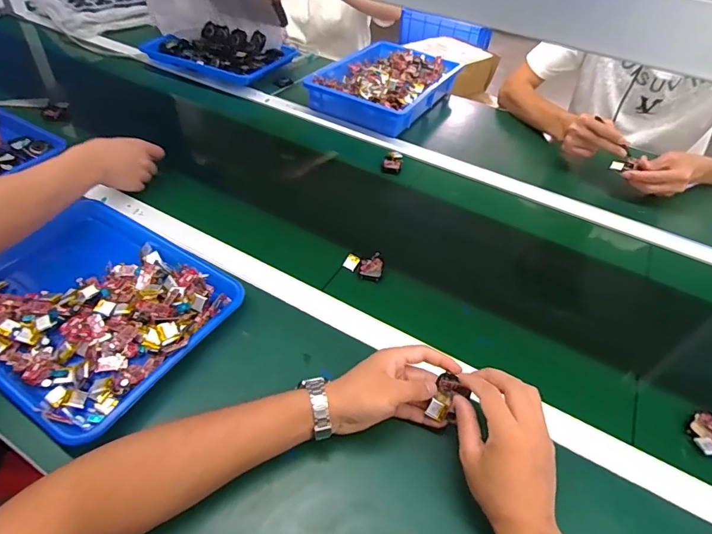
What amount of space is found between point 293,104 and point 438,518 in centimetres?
83.2

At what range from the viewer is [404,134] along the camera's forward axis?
3.002 ft

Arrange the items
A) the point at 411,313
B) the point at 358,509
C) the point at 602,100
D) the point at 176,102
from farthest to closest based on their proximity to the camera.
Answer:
the point at 176,102 > the point at 602,100 > the point at 411,313 > the point at 358,509

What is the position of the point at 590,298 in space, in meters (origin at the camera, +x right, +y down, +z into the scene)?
(0.590, 0.079, 1.086)

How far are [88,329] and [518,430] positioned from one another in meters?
0.47

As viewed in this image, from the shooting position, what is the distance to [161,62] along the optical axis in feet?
3.23

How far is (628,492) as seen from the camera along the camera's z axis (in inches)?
17.19

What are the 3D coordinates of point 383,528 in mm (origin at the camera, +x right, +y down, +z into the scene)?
(25, 242, 396)

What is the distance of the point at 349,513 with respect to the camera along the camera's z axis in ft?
1.33

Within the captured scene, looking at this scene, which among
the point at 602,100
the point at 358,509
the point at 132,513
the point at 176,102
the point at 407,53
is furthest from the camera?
the point at 176,102

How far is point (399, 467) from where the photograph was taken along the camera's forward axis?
42.9cm

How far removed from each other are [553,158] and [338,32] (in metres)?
0.69

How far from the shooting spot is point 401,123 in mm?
853

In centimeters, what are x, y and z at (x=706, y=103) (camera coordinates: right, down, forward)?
(69.0, -32.1, 85.4)

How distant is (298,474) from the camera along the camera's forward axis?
1.390ft

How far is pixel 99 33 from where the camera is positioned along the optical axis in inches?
43.68

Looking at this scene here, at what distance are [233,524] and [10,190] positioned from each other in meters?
0.45

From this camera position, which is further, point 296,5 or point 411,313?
point 296,5

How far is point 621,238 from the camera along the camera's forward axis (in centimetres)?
113.2

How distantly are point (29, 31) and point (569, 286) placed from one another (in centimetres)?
163.5

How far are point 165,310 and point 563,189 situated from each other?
31.39 inches

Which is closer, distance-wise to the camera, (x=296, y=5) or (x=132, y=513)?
(x=132, y=513)

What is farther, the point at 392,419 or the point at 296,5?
the point at 296,5
